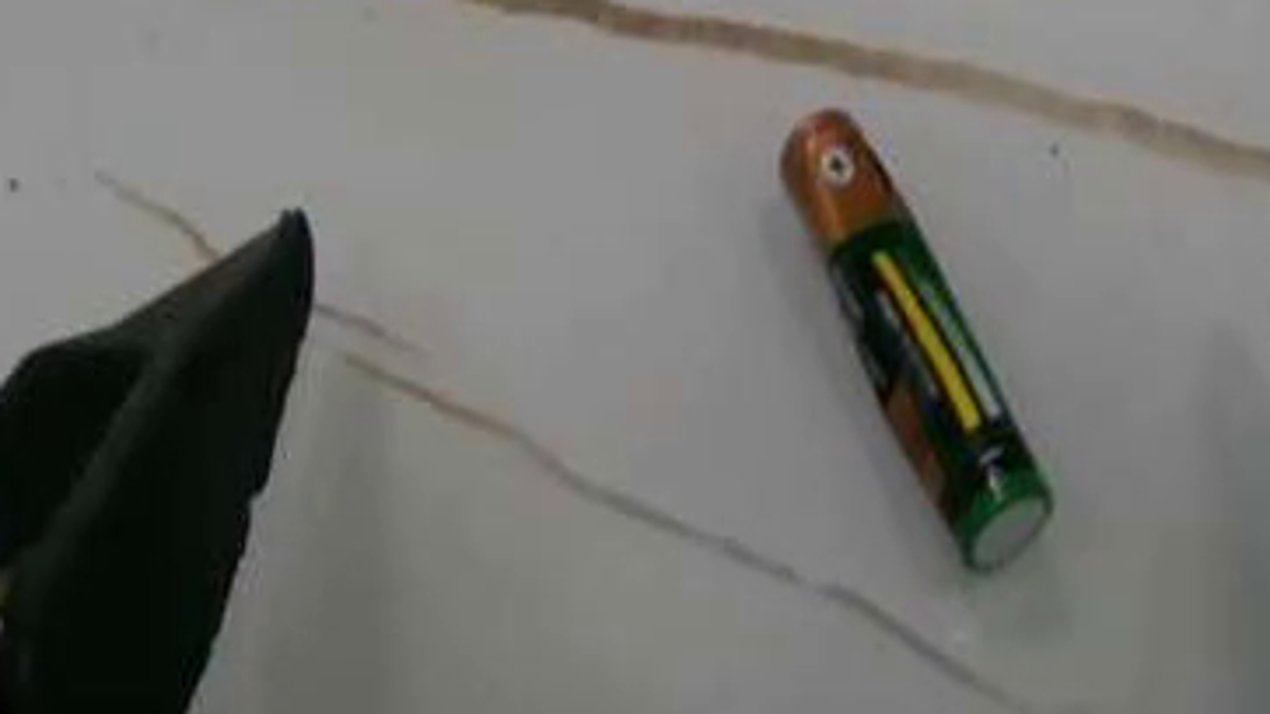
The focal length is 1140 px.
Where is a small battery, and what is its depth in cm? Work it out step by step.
Pixel: (921, 341)
Edges: (861, 362), (961, 312)
Span in pixels = √((961 - 861)² + (362 - 312)²) = 112 px
True span ≈ 1.1 cm
Distance = focal length · true span / span in pixels = 1140 · 1.1 / 112 = 11.2 cm
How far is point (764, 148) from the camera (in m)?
0.14
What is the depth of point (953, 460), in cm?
10.9
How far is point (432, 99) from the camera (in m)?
0.15
